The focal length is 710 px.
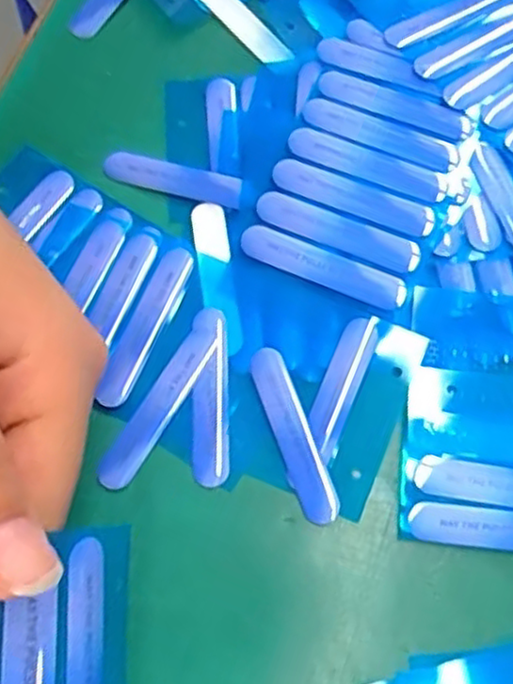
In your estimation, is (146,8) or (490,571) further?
(146,8)

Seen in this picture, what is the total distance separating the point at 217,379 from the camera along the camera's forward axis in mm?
207

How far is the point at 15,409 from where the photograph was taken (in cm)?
14.8

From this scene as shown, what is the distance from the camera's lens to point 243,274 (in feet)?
0.708

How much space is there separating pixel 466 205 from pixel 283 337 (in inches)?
2.71

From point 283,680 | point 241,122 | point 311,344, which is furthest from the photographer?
point 241,122

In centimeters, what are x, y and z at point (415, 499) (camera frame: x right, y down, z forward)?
(4.3, 4.2, 18.8)

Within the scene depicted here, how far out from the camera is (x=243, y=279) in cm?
21.6

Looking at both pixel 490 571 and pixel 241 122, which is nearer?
pixel 490 571

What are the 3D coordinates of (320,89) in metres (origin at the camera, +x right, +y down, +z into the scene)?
(0.021, -0.082, 0.227)

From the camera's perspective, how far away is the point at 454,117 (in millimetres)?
218

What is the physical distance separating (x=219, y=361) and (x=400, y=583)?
0.259ft

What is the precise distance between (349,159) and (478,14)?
7.2 centimetres

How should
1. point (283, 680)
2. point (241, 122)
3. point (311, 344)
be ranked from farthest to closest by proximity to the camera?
point (241, 122), point (311, 344), point (283, 680)

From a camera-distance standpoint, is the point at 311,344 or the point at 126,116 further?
the point at 126,116

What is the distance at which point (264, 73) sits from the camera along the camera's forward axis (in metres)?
0.244

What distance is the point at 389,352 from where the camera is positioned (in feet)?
0.666

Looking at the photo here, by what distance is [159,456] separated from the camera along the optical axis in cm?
20.2

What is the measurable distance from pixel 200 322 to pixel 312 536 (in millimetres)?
69

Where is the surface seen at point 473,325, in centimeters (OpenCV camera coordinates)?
(6.4, -0.5, 20.4)

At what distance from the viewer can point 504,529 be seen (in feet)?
0.607

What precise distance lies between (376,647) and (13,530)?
0.334 ft

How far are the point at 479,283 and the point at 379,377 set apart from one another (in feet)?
0.135
